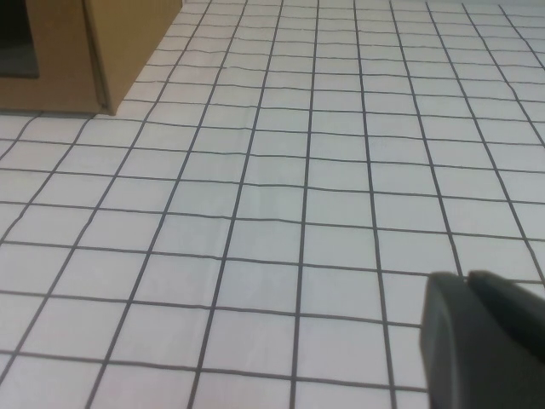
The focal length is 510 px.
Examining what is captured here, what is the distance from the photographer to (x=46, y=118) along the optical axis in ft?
1.471

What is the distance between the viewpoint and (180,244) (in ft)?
1.078

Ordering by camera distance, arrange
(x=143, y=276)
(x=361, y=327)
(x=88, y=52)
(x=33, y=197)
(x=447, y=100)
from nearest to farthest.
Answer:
(x=361, y=327)
(x=143, y=276)
(x=33, y=197)
(x=88, y=52)
(x=447, y=100)

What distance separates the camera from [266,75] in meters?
0.519

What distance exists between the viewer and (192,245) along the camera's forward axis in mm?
327

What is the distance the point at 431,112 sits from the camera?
461mm

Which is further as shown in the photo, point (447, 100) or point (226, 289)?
point (447, 100)

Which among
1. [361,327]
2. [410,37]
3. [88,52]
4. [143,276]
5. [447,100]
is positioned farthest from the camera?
[410,37]

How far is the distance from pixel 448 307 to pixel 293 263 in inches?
8.69

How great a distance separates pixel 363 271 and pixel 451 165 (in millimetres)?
140

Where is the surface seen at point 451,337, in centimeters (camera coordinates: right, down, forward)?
(3.3, 2.3, 9.2)

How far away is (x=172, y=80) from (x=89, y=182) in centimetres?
17.4

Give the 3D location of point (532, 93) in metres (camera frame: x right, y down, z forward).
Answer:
(0.252, -0.111, 0.490)

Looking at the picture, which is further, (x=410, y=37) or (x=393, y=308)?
(x=410, y=37)

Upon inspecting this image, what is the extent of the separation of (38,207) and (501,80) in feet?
1.432

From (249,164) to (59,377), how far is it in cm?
20.5

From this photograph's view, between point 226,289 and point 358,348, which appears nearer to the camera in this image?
point 358,348

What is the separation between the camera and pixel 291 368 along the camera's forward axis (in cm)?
25.9

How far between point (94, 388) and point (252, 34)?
46.2cm

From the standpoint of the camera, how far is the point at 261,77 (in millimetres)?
516

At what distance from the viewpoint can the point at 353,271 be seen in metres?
0.310

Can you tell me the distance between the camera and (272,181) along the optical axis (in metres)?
0.380

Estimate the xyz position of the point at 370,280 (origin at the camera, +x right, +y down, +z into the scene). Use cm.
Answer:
(6.2, 4.2, 30.5)
